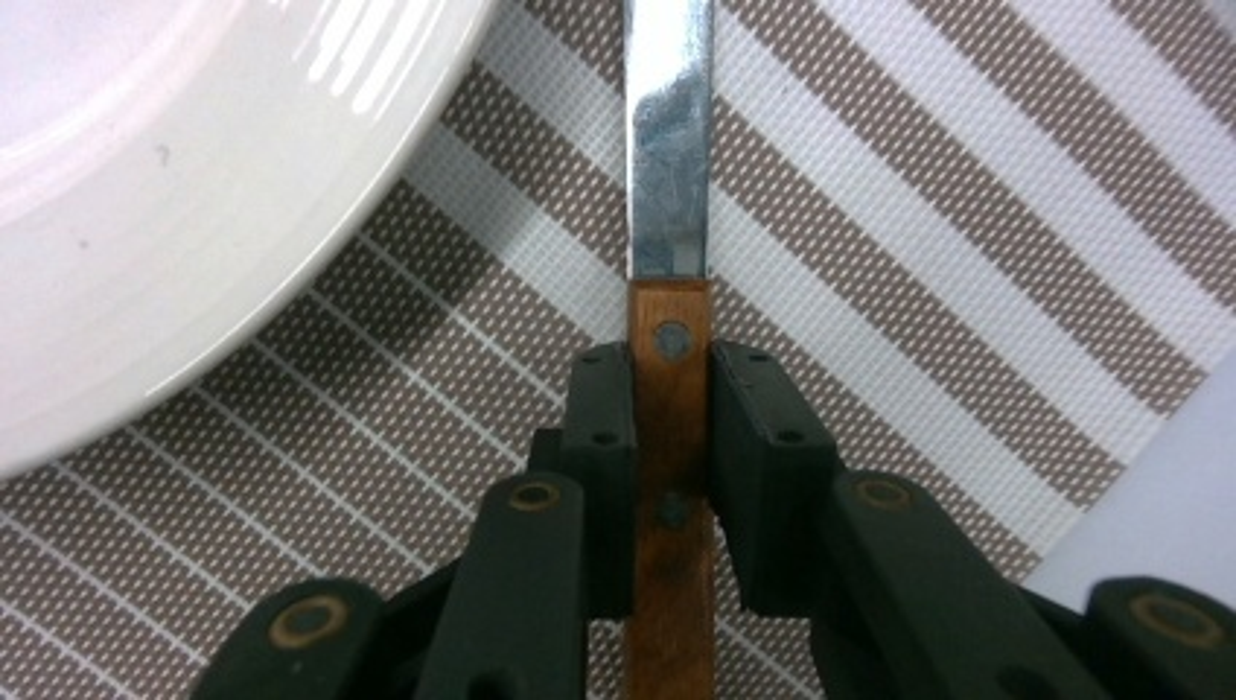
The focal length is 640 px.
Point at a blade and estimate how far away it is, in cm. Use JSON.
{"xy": [654, 211], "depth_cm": 9.3}
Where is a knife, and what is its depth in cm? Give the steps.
Position in the image: (671, 663)
Endpoints: (631, 350), (706, 350)
Apparent size = 706 - 631 = 75 px
Actual size ~ 1.1 cm
Distance = focal length * actual size / apparent size = 640 * 1.1 / 75 = 9.4 cm
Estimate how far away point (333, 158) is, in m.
0.084
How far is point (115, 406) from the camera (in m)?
0.083
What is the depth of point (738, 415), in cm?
8.0
